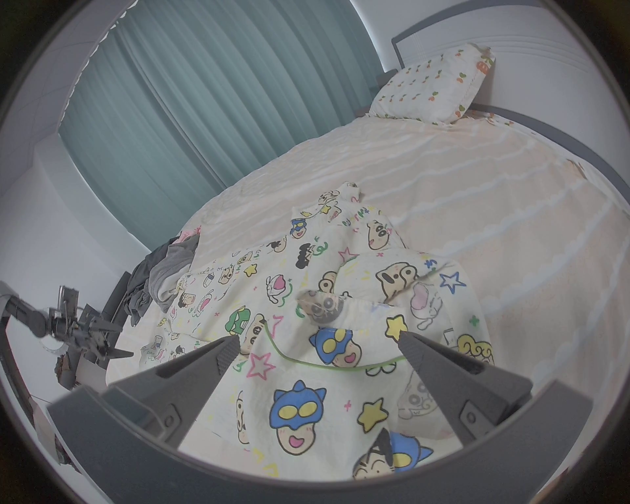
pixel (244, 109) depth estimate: 40.7in.
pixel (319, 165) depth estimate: 20.7in.
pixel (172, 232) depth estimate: 67.7in.
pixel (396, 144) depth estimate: 15.2in.
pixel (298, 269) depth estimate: 9.5in.
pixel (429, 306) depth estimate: 5.0in.
